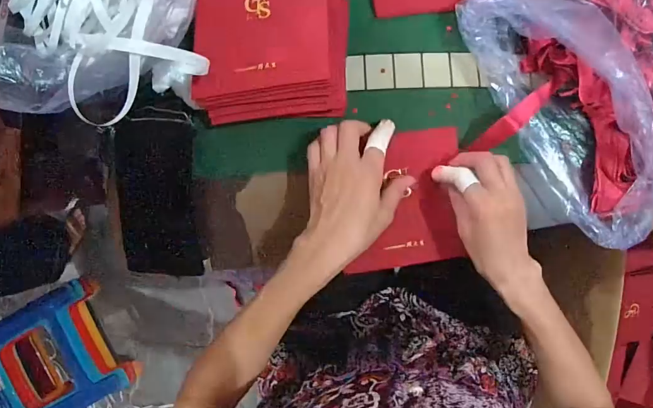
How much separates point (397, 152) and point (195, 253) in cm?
26.5

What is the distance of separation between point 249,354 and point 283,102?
23.9 cm

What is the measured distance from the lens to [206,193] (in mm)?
443

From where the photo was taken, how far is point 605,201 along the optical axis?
35.0 centimetres

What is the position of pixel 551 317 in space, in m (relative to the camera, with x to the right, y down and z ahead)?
(0.220, 0.115, 0.329)

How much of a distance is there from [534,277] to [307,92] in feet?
0.920

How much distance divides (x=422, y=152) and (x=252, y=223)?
0.667 feet

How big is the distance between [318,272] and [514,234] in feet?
0.611

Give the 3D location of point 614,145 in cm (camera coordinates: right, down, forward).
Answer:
(30.6, -6.4, 33.0)

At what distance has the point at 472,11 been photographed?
1.163 feet

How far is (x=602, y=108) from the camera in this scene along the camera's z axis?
0.339 metres

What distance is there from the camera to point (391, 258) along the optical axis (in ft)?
1.376

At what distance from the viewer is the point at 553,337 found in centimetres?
32.6

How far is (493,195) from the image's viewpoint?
0.336 meters

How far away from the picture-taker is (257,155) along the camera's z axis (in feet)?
1.399

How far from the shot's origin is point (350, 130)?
0.365 metres

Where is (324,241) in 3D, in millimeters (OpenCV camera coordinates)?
(-2, 34, 349)

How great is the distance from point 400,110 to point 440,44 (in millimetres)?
92
